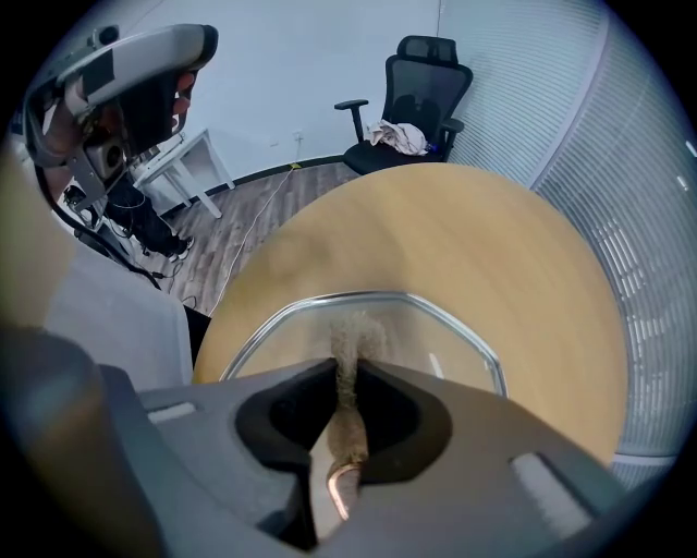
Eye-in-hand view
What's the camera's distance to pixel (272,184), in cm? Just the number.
149.6
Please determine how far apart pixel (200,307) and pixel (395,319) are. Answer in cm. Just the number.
139.7
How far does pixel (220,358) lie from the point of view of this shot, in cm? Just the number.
14.8
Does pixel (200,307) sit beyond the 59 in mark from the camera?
no
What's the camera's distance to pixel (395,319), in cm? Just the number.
16.1
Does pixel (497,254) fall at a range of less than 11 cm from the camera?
no
